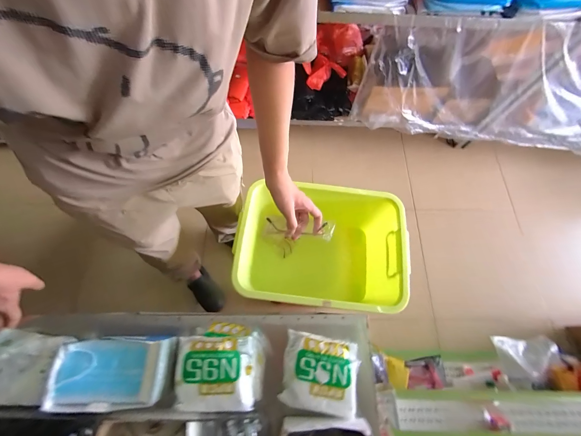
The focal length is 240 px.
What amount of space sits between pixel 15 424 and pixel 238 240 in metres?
0.53

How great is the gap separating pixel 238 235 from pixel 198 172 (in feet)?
0.74

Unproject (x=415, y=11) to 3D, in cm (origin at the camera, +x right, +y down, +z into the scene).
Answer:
(47.2, -78.2, 92.8)

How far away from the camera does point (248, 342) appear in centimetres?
46.2

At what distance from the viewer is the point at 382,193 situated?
31.47 inches

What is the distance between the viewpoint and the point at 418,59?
3.490ft

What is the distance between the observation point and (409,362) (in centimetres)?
103.6

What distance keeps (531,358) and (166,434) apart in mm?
1433

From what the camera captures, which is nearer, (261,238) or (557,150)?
(261,238)

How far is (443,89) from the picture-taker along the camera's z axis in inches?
49.43

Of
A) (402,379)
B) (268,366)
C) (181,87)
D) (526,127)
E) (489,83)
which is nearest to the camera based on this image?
(181,87)

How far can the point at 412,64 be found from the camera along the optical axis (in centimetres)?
108.5

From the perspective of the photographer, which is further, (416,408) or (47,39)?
(416,408)

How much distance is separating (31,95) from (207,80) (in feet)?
0.54

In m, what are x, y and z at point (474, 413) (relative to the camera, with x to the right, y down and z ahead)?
(0.550, 0.586, 0.733)

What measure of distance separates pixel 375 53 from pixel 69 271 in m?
1.73

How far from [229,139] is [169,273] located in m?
0.68

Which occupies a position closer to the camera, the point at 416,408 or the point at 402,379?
the point at 416,408

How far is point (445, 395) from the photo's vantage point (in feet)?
2.60

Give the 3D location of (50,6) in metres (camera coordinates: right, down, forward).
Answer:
(-0.173, -0.152, 0.177)

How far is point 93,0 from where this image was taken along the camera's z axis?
0.18 meters

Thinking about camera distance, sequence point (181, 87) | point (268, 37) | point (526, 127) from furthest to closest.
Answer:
point (526, 127) → point (268, 37) → point (181, 87)

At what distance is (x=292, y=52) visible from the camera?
0.38m
